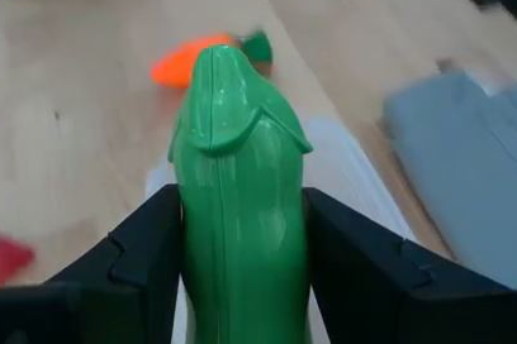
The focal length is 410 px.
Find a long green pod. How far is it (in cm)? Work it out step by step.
Pixel: (240, 211)
Opposite edges: (180, 196), (302, 196)
Apparent size = 302 - 180 = 122 px
True size ≈ 2.6 cm
Distance = focal length · true size / apparent size = 410 · 2.6 / 122 = 8.7 cm
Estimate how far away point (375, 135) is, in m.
0.283
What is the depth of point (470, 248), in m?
0.228
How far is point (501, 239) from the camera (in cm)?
22.6
